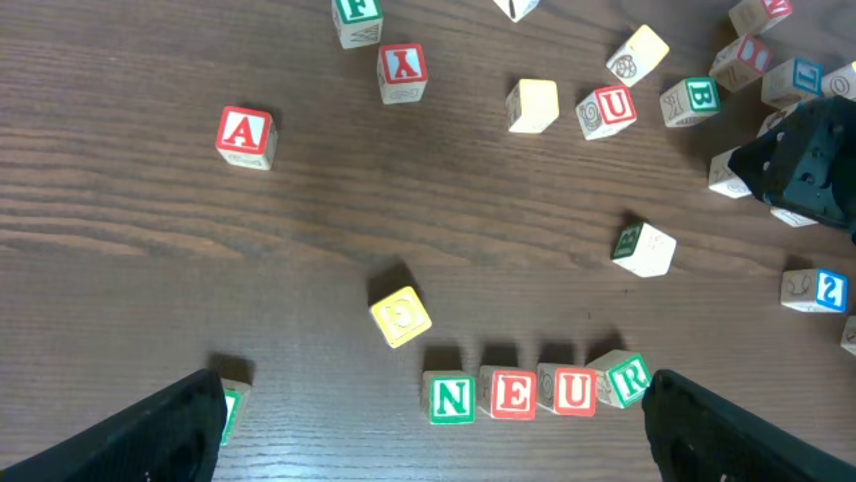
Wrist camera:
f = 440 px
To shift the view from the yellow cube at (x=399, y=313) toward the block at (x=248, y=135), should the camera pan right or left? left
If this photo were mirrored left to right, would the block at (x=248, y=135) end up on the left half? no
